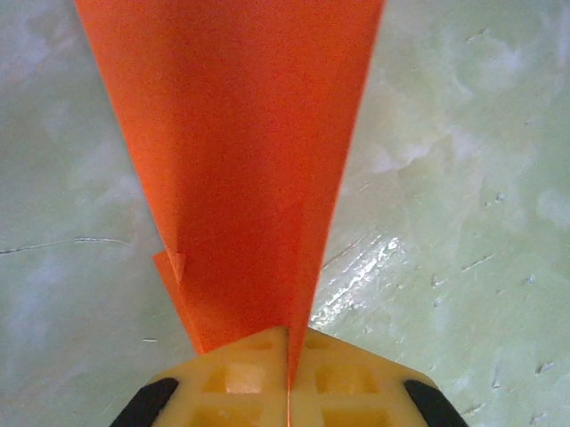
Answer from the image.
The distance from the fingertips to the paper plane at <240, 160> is 4.6 centimetres.
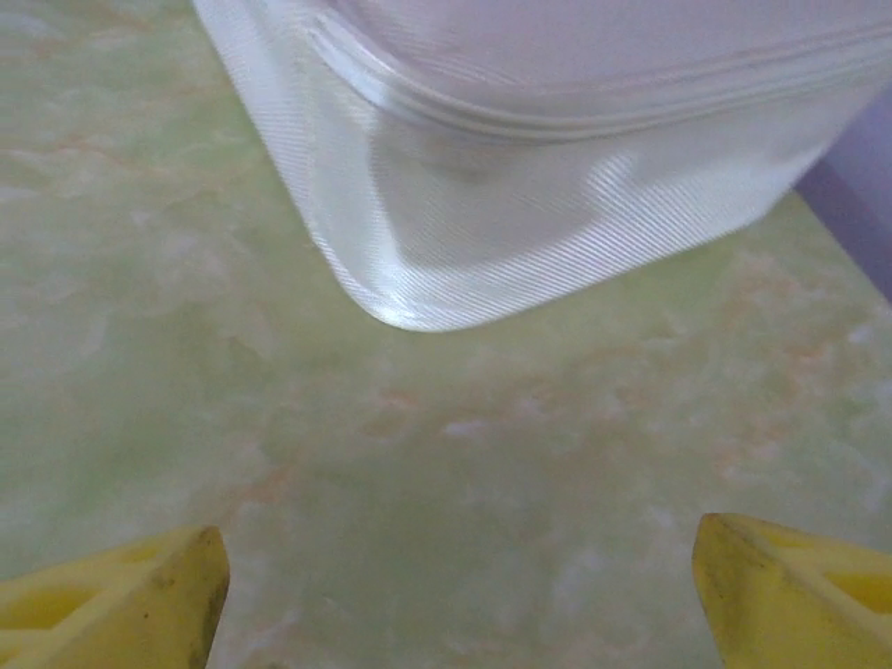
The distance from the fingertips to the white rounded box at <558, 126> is 9.2 centimetres.
